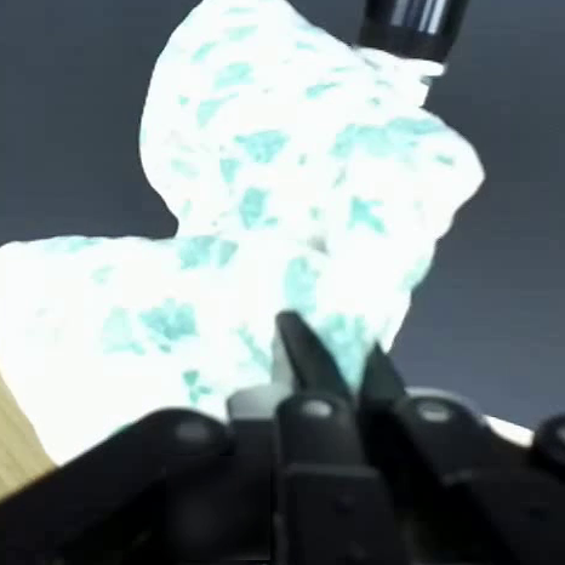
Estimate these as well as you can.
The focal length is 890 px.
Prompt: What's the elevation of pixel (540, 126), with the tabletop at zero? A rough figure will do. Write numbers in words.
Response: zero centimetres

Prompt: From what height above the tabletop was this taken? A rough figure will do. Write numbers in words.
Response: forty-eight centimetres

